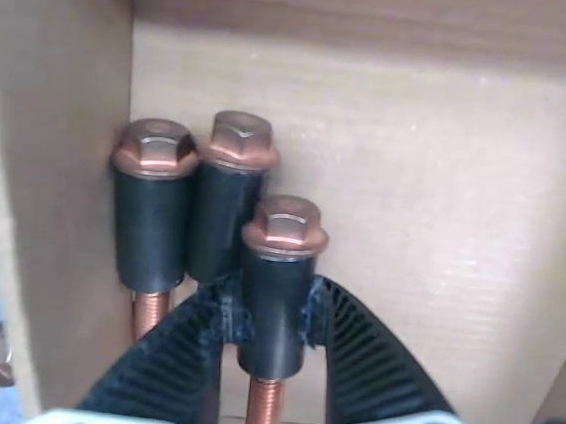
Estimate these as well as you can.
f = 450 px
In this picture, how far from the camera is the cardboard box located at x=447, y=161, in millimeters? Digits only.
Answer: 122
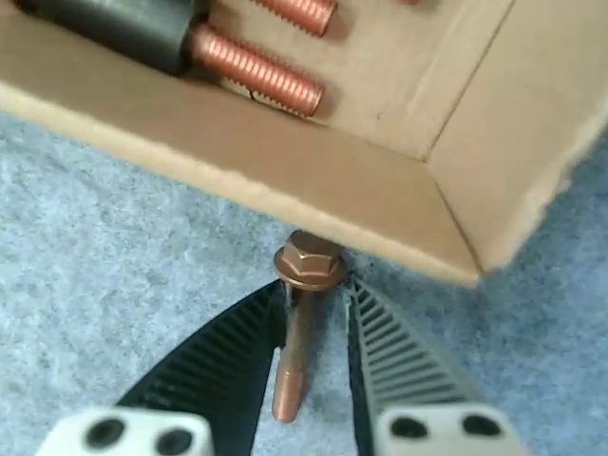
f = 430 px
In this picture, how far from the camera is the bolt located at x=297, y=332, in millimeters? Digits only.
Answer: 126
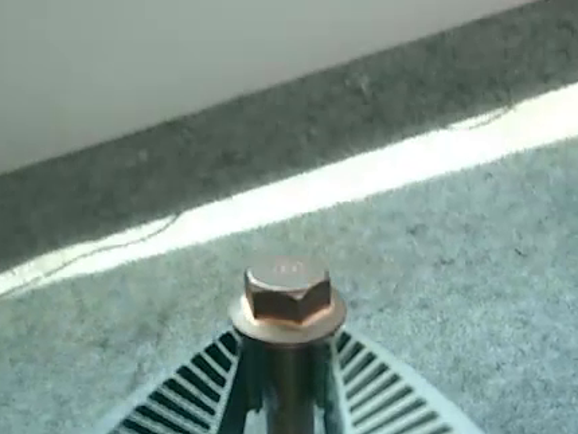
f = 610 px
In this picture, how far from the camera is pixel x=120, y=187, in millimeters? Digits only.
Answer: 453
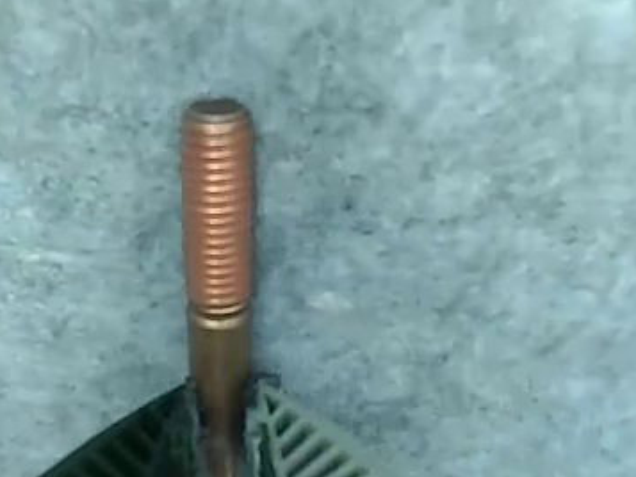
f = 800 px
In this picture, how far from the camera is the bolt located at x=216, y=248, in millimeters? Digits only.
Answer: 105
